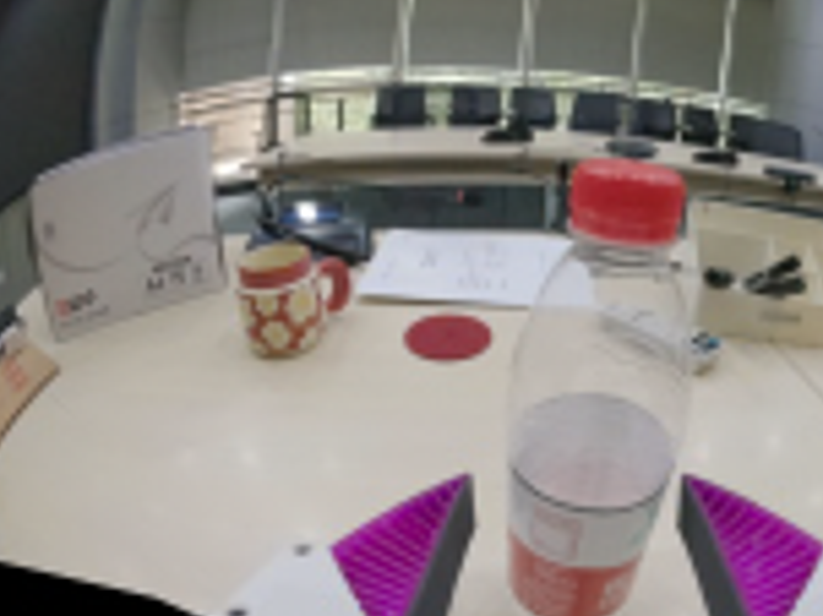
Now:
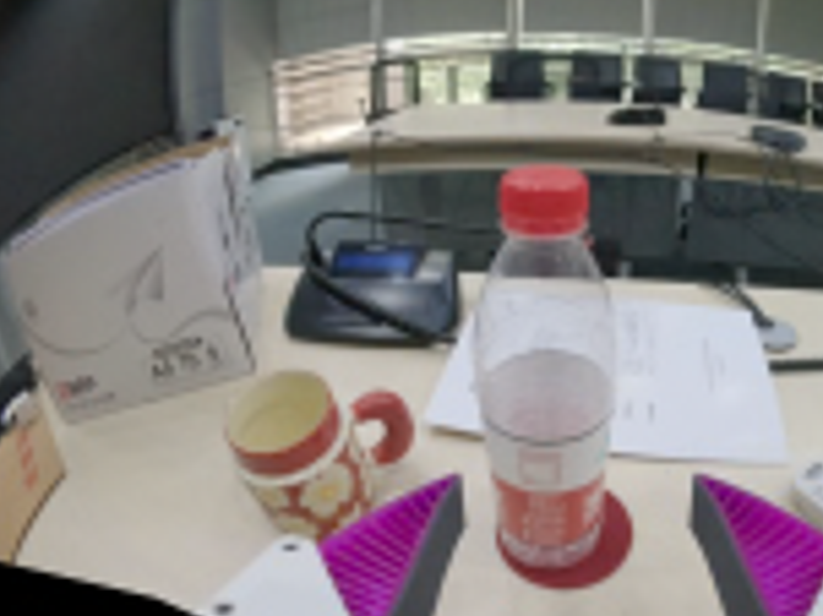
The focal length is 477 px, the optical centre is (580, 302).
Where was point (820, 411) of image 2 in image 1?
[626, 289]
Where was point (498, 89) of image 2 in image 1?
[384, 119]
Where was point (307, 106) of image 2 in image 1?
[207, 139]
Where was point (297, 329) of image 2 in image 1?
hidden
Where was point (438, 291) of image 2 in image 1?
[358, 231]
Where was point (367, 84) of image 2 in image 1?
[263, 117]
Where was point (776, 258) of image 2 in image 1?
hidden
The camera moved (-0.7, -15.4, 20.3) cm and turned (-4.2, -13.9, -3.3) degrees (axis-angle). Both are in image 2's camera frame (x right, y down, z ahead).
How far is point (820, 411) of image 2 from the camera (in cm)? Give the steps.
In image 1: (626, 289)
Lens distortion: too large to triangulate
Depth ≈ 38.8 cm
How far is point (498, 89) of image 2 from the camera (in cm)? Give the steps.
In image 1: (384, 119)
Lens distortion: too large to triangulate
Depth ≈ 394.8 cm
